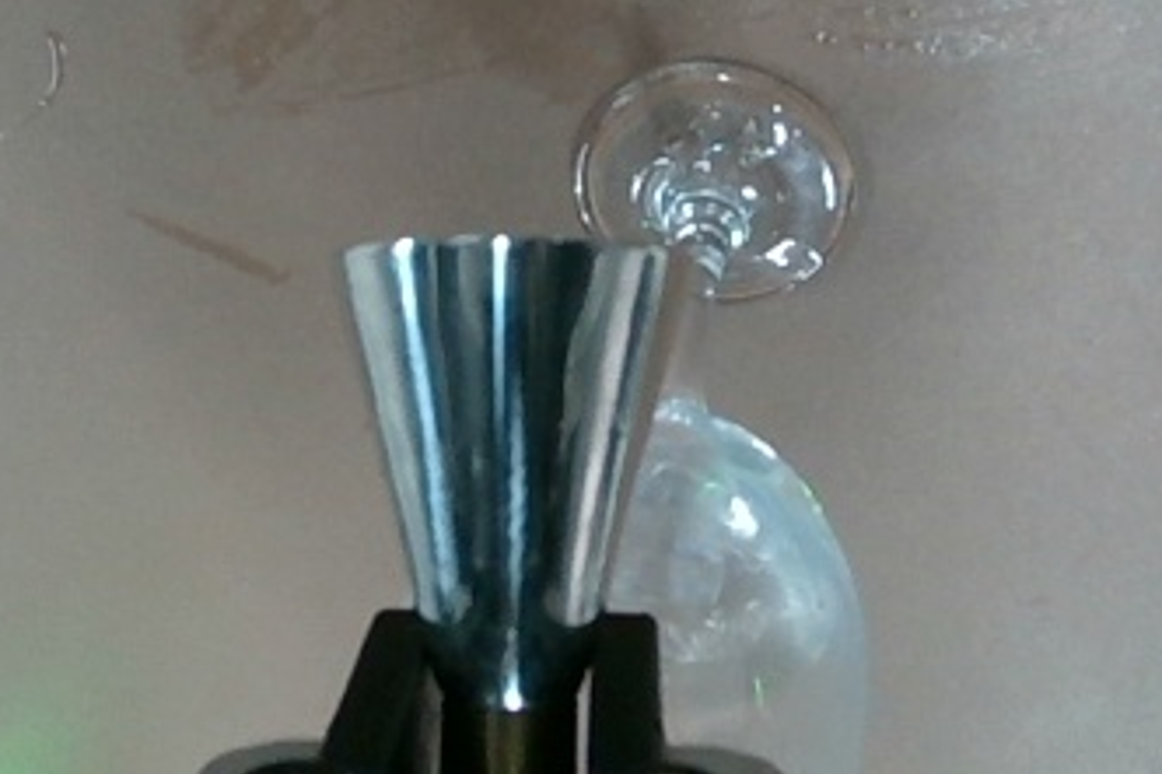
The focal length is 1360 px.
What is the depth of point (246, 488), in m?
0.427
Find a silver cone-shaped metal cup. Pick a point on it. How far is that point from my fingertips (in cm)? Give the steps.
Where the fingertips would meet: at (510, 745), depth ~ 16.4 cm
Silver cone-shaped metal cup: at (519, 355), depth ~ 13.6 cm
Forward = object depth - fingertip depth = 13.6 - 16.4 = -2.8 cm
Right of the fingertips ~ 0.3 cm
Down from the fingertips ~ -5.0 cm
Straight-line distance = sqrt(forward**2 + right**2 + down**2) = sqrt((-2.8)**2 + 0.3**2 + (-5.0)**2) = 5.7 cm
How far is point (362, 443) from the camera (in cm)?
40.6
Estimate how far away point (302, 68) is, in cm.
33.3
